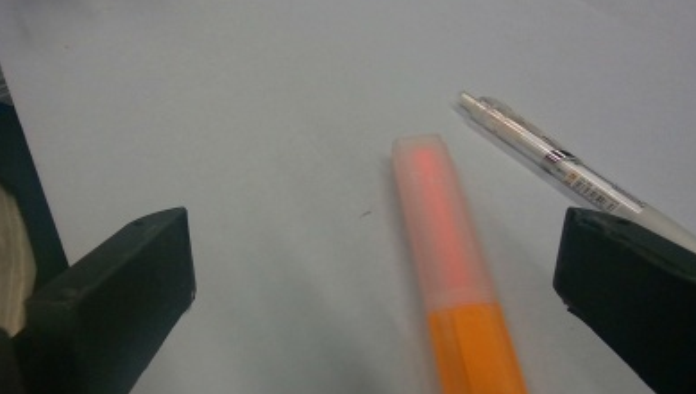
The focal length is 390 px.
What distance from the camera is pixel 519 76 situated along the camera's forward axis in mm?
218

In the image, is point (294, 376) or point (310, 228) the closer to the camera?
point (294, 376)

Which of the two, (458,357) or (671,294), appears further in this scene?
(458,357)

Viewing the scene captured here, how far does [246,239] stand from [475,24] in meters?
0.19

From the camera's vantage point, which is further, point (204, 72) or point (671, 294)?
point (204, 72)

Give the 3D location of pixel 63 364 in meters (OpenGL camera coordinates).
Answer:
(-0.042, -0.025, -0.056)

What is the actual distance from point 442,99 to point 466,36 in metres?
0.06

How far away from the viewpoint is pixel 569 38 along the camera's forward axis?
0.23m

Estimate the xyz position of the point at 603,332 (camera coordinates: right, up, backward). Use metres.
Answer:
(0.053, -0.028, -0.082)

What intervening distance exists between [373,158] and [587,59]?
5.58 inches

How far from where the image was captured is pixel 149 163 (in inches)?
7.63

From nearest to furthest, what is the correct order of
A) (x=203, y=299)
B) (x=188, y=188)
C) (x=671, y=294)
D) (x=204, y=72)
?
(x=671, y=294) < (x=203, y=299) < (x=188, y=188) < (x=204, y=72)

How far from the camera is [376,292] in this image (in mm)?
159

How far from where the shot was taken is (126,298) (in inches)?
2.64

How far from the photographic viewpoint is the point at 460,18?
0.24m

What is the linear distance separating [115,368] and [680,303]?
0.10 metres

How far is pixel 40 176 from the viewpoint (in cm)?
19.2

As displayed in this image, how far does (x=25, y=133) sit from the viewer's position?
206mm

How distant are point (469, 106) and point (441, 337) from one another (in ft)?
0.39

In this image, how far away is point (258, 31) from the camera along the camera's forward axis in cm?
24.3

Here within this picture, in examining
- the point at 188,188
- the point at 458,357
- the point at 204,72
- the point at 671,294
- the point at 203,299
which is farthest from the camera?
the point at 204,72

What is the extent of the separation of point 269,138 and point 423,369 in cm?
12.9

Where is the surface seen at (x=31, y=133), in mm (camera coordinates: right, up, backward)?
(-172, 35, -206)
